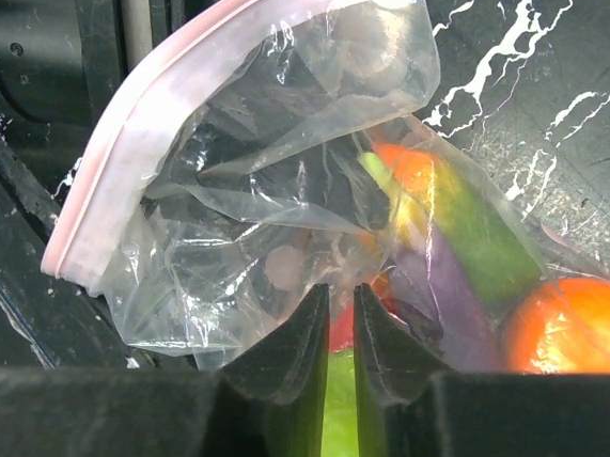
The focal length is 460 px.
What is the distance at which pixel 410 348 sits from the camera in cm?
9.0

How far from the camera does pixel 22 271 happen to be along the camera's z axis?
0.411 meters

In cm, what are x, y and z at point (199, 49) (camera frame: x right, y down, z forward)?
(-2.9, -5.0, 13.2)

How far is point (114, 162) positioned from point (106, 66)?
1.09 inches

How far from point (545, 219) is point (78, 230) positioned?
23.4 cm

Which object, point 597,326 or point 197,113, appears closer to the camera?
point 197,113

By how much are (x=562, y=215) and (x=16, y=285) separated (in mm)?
427

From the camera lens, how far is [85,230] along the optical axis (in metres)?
0.143

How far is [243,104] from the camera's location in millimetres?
158

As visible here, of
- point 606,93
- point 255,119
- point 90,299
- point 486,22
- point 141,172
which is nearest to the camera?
point 141,172

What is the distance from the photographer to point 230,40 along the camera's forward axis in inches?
5.25

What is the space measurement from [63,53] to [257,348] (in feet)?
0.369

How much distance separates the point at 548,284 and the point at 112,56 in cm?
20.6

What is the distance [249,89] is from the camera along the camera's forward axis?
155 mm

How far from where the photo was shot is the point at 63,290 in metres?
0.395

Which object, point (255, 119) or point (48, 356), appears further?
point (48, 356)

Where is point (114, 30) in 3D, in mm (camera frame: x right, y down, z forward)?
(-52, -55, 132)

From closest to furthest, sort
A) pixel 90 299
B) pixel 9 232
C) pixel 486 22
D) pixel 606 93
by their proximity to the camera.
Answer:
1. pixel 606 93
2. pixel 486 22
3. pixel 90 299
4. pixel 9 232

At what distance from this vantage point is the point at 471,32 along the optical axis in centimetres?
26.9

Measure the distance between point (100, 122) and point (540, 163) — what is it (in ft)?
0.746

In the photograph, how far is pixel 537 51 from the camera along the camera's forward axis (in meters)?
0.256

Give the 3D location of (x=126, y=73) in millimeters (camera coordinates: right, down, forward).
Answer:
(-52, -46, 142)
